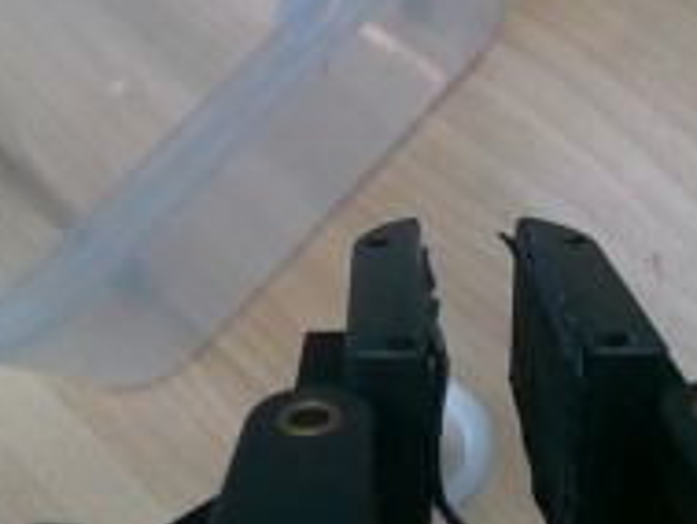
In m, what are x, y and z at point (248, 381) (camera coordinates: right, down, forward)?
(-0.027, 0.032, 0.223)

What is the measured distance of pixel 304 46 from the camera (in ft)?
0.447

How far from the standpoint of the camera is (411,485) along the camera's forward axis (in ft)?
0.257

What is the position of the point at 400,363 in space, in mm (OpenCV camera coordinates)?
(5, 9, 76)

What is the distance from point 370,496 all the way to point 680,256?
0.187 meters

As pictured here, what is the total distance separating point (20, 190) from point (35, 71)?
0.038 metres

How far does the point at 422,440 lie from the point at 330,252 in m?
0.155

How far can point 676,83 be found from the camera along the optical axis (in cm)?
23.6

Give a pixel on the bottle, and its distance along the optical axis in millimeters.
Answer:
(466, 437), 214 millimeters

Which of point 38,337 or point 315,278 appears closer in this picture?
point 38,337

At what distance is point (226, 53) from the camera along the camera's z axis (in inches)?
9.71

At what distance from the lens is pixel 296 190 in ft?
0.758

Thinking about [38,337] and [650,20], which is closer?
[38,337]

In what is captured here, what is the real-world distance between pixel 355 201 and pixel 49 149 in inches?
3.64

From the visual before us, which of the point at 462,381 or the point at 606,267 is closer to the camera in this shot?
the point at 606,267

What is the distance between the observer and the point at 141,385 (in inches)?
8.84

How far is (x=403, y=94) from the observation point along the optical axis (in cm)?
23.7

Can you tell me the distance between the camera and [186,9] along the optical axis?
25.1 centimetres
